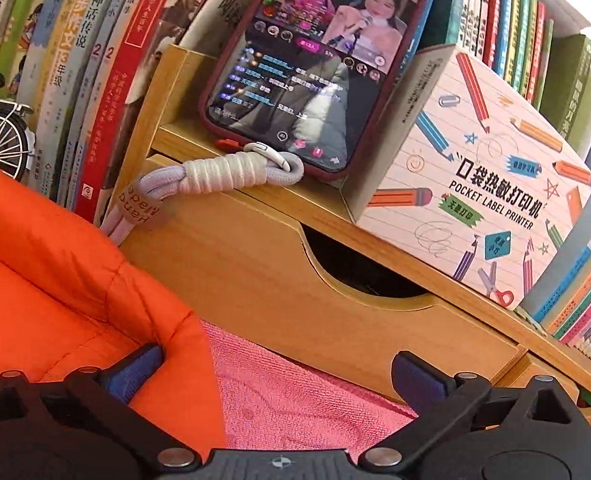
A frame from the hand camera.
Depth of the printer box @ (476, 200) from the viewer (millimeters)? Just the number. 148
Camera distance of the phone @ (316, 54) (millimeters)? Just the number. 150
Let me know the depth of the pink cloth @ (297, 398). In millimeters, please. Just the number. 164
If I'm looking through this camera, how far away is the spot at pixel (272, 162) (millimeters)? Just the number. 145
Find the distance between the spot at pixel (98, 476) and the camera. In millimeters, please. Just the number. 42
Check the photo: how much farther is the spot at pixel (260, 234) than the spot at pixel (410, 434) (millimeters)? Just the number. 90
